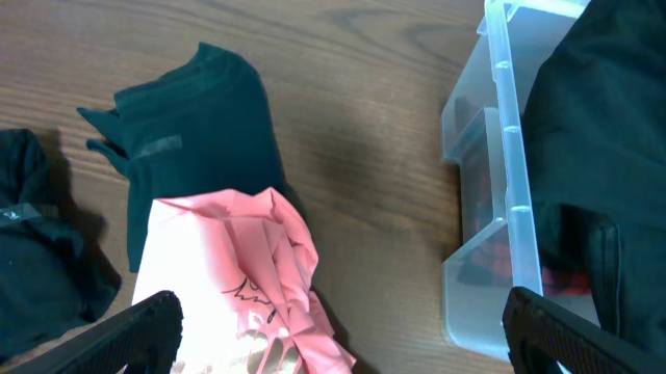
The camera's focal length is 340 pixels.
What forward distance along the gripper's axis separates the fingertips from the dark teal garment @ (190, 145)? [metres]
About 0.192 m.

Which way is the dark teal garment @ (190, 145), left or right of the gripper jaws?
Left for the dark teal garment @ (190, 145).

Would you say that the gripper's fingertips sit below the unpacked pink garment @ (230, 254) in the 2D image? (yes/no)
Yes.

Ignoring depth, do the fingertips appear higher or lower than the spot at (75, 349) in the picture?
The fingertips are higher in the picture.

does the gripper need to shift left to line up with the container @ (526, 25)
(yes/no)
no

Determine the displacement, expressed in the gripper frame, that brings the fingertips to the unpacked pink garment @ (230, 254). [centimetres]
The TCP reaches the unpacked pink garment @ (230, 254) after a tool-frame translation of 6.6 cm to the left, 5.9 cm down and 10.2 cm forward.

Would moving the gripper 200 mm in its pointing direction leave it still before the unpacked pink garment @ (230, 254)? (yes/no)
no

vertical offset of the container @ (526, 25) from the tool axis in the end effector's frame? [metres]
For the arm to point straight at the container @ (526, 25), its up/down shift in the tool frame is 0.071 m up.

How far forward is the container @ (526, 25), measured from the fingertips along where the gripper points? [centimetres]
I'd say 20.2 cm.

